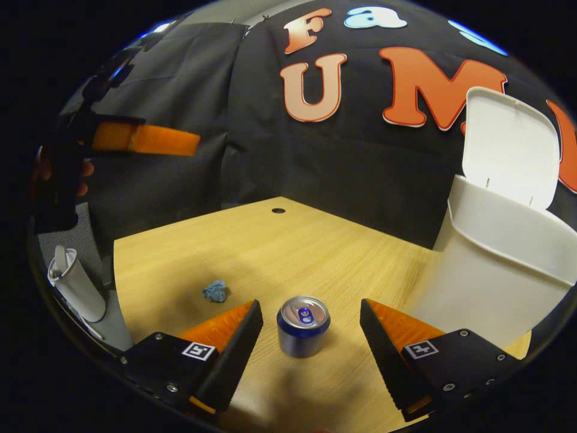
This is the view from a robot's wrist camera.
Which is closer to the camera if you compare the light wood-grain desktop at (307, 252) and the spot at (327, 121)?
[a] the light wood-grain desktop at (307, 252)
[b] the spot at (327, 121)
a
